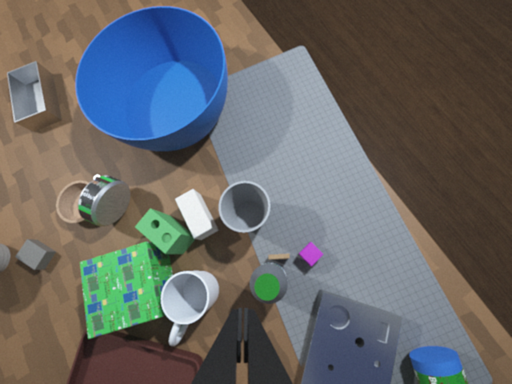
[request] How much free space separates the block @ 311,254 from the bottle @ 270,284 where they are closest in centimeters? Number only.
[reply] 3.5
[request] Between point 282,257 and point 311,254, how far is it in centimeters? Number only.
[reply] 5.6
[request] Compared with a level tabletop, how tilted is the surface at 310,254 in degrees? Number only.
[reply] 0
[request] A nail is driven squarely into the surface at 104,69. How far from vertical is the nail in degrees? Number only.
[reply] 79
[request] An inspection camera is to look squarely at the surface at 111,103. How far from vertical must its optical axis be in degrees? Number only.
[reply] 70
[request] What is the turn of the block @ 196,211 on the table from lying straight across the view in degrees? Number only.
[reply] 61
